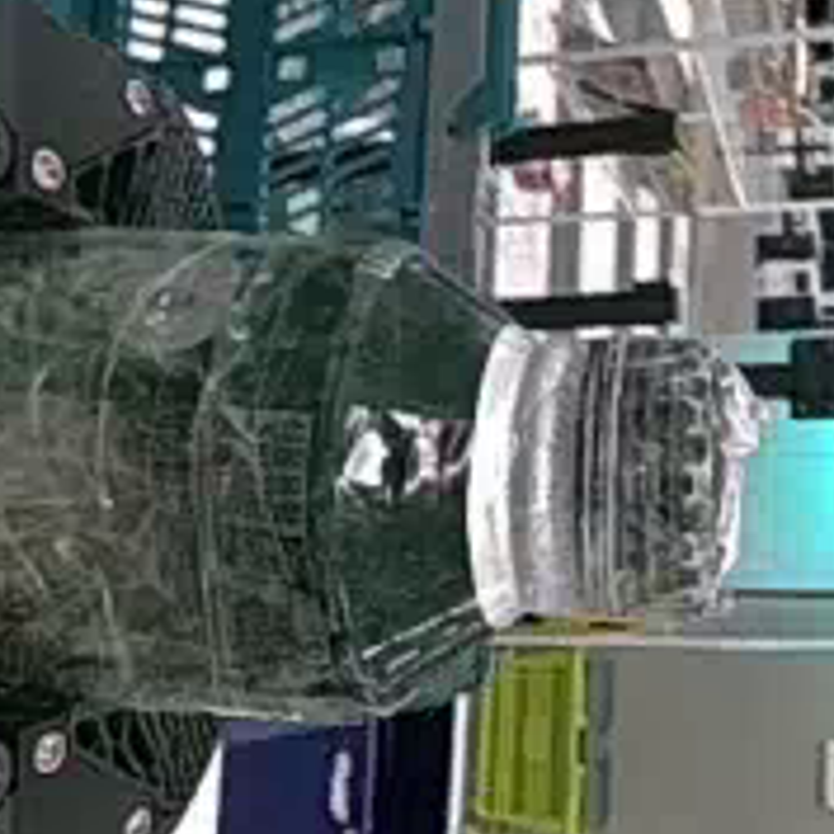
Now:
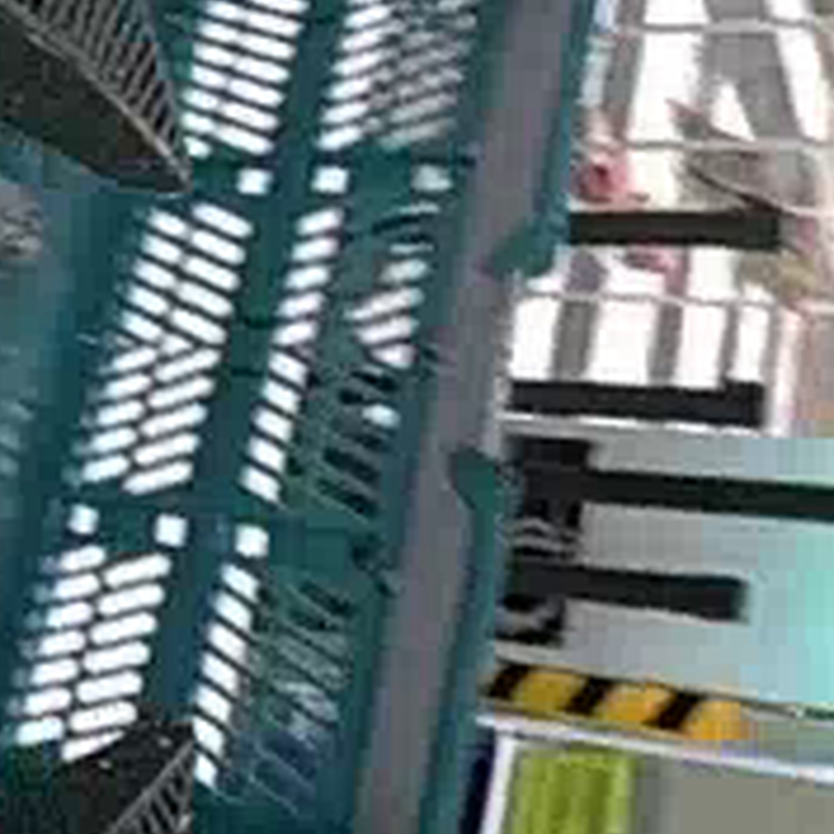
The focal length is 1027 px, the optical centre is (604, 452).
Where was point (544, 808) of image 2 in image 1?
[507, 711]
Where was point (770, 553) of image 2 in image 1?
hidden
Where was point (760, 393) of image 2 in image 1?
[669, 291]
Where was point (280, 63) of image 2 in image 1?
out of view
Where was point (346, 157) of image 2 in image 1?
[315, 40]
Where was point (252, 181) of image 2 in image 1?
[222, 73]
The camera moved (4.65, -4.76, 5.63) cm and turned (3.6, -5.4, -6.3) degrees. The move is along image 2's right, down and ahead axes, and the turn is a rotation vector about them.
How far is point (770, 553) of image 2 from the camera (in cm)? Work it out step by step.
Match in image 1: hidden, so can't triangulate
Depth by eye ≈ 212.2 cm
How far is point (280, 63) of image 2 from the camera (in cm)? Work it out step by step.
Match in image 1: out of view, so can't triangulate
Depth by eye ≈ 50.2 cm
